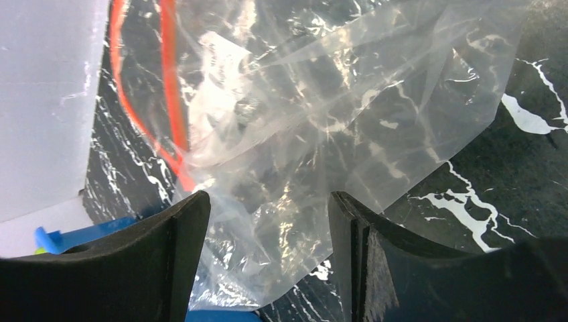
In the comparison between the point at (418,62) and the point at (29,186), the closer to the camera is the point at (418,62).
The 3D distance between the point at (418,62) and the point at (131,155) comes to 409 mm.
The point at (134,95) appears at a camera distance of 368 mm.
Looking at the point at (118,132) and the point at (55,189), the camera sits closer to the point at (118,132).
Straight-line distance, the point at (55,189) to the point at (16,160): 157 mm.
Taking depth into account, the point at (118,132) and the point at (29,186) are 319 mm apart.
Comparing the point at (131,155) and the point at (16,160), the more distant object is the point at (16,160).
